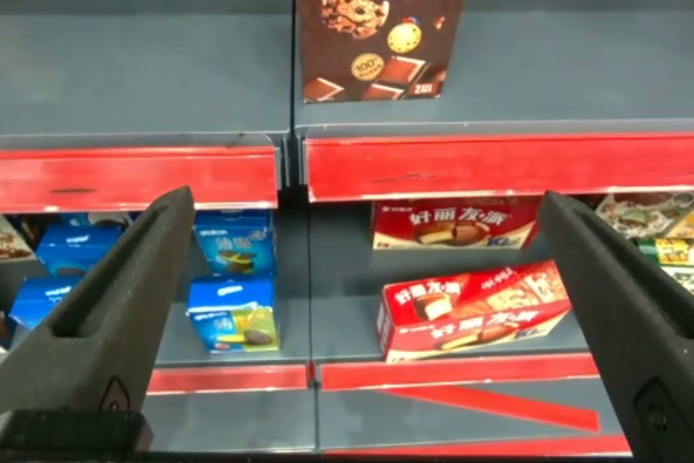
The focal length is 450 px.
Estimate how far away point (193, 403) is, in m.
0.870
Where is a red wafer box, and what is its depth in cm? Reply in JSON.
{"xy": [502, 305], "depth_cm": 55.1}
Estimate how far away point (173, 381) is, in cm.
58.7
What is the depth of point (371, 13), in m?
0.261
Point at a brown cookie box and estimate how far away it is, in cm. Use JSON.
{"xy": [356, 4], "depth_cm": 25.7}
